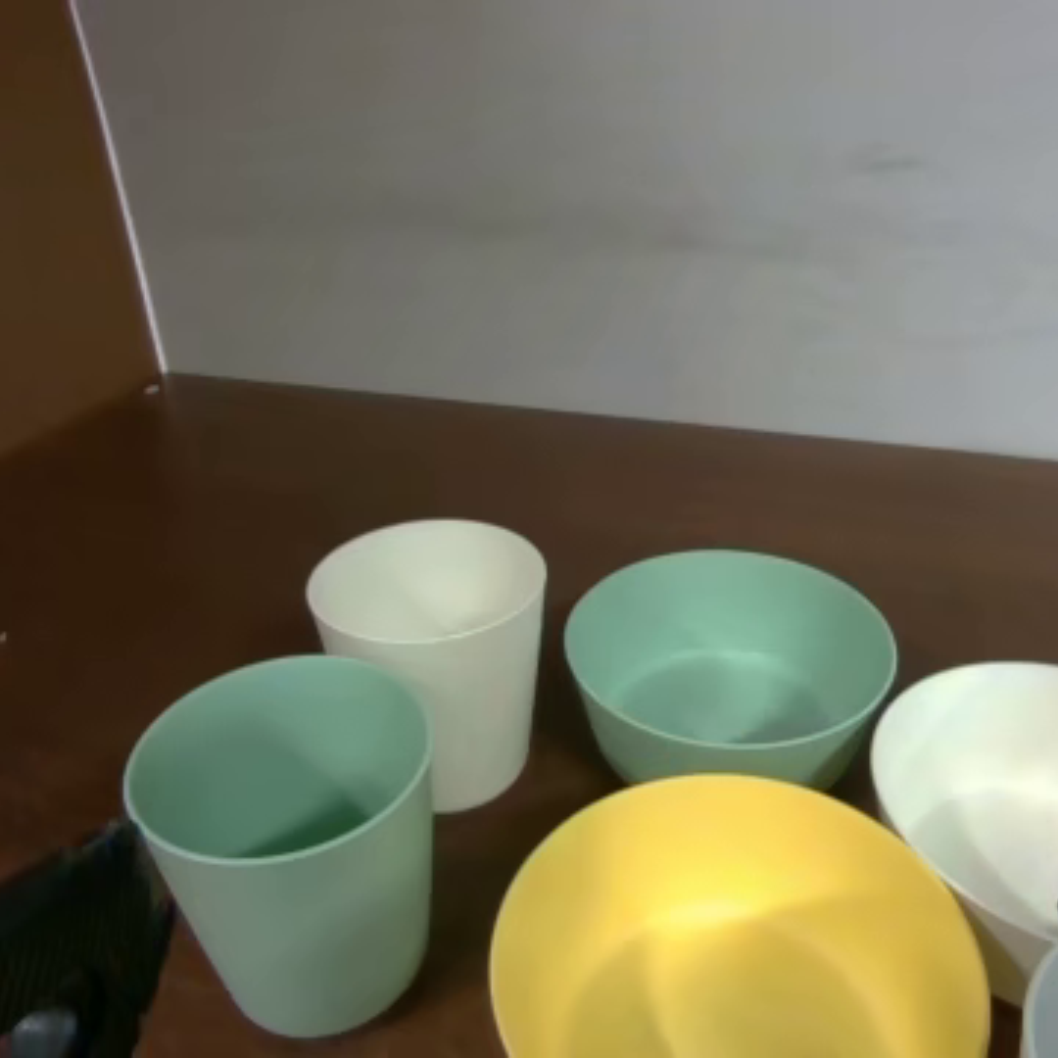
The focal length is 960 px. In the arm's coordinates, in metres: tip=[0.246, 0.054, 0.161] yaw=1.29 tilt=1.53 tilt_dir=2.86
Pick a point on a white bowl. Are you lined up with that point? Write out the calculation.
White bowl: at (1018, 745)
Going straight down, the gripper lands: below the picture
Gap right in the picture ≈ 0.141 m
Gap up in the picture ≈ 0.196 m
Picture right, in the arm's axes = (cos(yaw), sin(yaw)) = (cos(1.29), sin(1.29)) = (0.277, 0.961)
Picture up, in the arm's axes = (-sin(yaw), cos(yaw)) = (-0.961, 0.277)
Move = gap right × picture right + gap up × picture up = 0.141 × (0.277, 0.961) + 0.196 × (-0.961, 0.277) = (-0.149, 0.190) m
Target = tip + move = (0.246, 0.054) + (-0.149, 0.190) = (0.097, 0.244) m
Length of the move = √((-0.149)² + 0.190²) = 0.241 m
Lined up (within 0.02 m)? 0.241 ≥ 0.02, so no
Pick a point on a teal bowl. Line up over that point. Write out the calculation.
Teal bowl: at (730, 650)
Going straight down, the gripper lands: below the picture
Gap right in the picture ≈ 0.045 m
Gap up in the picture ≈ 0.267 m
Picture right, in the arm's axes = (cos(yaw), sin(yaw)) = (cos(1.29), sin(1.29)) = (0.277, 0.961)
Picture up, in the arm's axes = (-sin(yaw), cos(yaw)) = (-0.961, 0.277)
Move = gap right × picture right + gap up × picture up = 0.045 × (0.277, 0.961) + 0.267 × (-0.961, 0.277) = (-0.244, 0.117) m
Target = tip + move = (0.246, 0.054) + (-0.244, 0.117) = (0.002, 0.171) m
Length of the move = √((-0.244)² + 0.117²) = 0.271 m
Already lined up (within 0.02 m)? 0.271 ≥ 0.02, so no
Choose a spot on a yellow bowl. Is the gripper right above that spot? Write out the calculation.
Yellow bowl: at (730, 927)
Going straight down, the gripper lands: below the picture
Gap right in the picture ≈ 0.033 m
Gap up in the picture ≈ 0.127 m
Picture right, in the arm's axes = (cos(yaw), sin(yaw)) = (cos(1.29), sin(1.29)) = (0.277, 0.961)
Picture up, in the arm's axes = (-sin(yaw), cos(yaw)) = (-0.961, 0.277)
Move = gap right × picture right + gap up × picture up = 0.033 × (0.277, 0.961) + 0.127 × (-0.961, 0.277) = (-0.113, 0.067) m
Target = tip + move = (0.246, 0.054) + (-0.113, 0.067) = (0.133, 0.121) m
Length of the move = √((-0.113)² + 0.067²) = 0.131 m
Lined up (within 0.02 m)? 0.131 ≥ 0.02, so no
